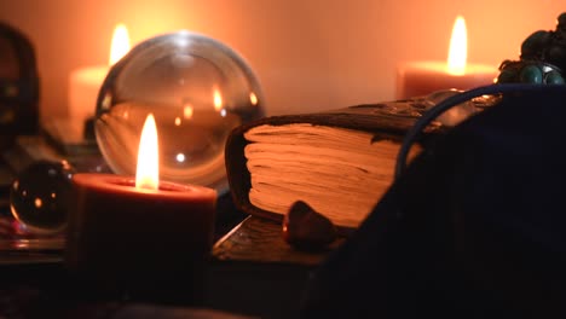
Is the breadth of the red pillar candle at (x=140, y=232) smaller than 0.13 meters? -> Yep.
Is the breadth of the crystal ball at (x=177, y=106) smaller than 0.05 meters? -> Nope.
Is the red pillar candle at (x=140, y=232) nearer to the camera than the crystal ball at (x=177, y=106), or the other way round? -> The red pillar candle.
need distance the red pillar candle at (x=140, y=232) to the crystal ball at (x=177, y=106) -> 0.289 meters.
